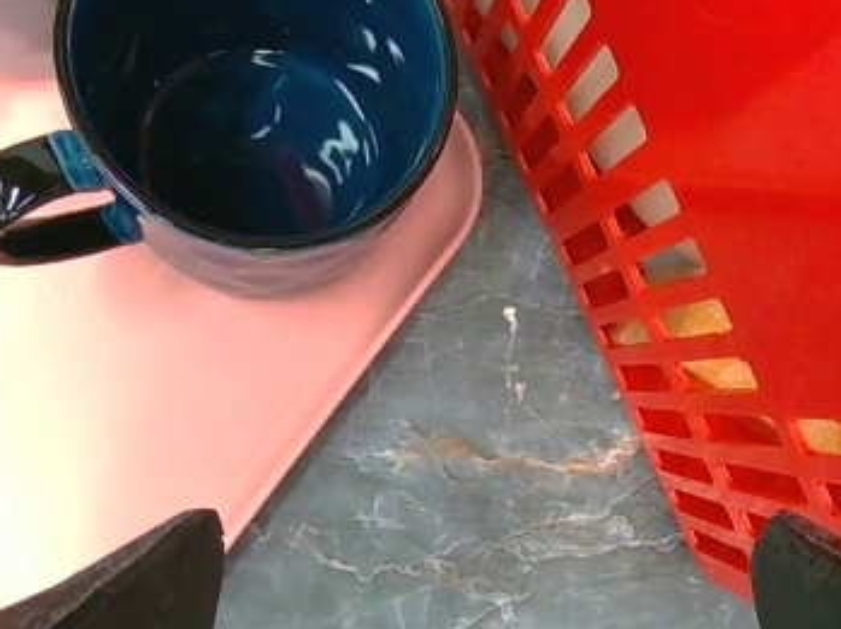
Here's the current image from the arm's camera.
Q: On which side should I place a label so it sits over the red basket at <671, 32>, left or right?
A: Right.
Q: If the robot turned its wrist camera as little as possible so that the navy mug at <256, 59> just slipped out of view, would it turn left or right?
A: Right.
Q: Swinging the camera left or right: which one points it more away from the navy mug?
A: Right.
